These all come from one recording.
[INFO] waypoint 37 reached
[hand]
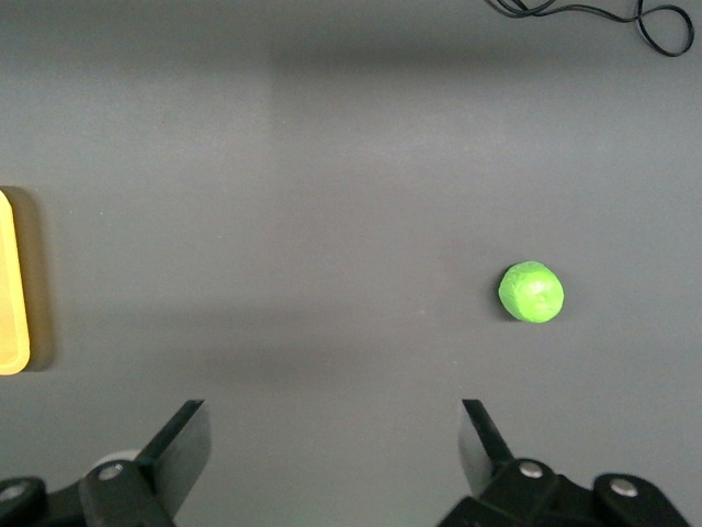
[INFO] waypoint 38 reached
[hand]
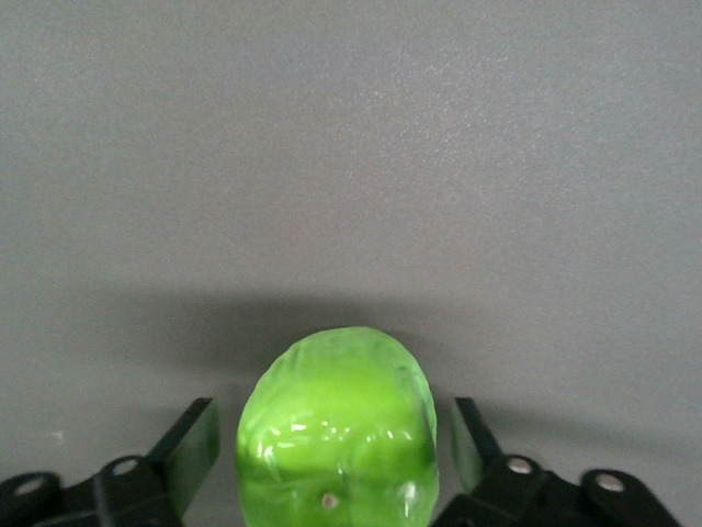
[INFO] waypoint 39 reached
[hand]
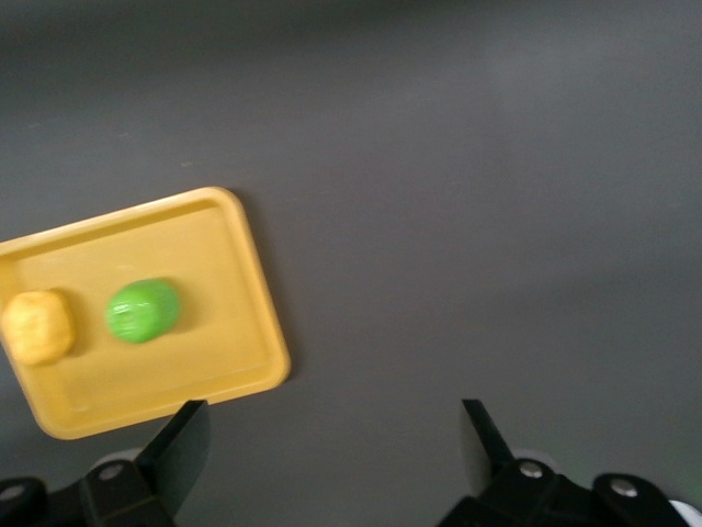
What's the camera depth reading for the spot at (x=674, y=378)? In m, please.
0.591
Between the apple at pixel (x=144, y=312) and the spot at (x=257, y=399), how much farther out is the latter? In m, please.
0.087
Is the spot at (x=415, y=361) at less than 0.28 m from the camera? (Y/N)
N
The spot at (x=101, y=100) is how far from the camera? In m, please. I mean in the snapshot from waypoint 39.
0.502
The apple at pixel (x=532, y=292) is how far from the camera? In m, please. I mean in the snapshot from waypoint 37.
0.502
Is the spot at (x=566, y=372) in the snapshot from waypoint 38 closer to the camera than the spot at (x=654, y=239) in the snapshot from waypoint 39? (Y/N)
Y
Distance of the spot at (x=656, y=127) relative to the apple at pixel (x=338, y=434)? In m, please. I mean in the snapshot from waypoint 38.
0.166
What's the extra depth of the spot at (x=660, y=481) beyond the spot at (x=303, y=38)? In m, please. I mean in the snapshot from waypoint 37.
0.087
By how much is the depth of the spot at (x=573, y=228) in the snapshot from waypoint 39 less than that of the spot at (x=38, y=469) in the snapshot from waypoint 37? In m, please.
0.085
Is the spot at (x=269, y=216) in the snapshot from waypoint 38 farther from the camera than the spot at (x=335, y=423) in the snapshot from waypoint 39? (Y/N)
N
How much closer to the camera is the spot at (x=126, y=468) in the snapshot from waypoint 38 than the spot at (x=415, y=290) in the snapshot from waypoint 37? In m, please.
0.469
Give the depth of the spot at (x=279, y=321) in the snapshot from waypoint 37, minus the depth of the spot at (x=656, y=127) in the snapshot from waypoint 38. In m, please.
0.422
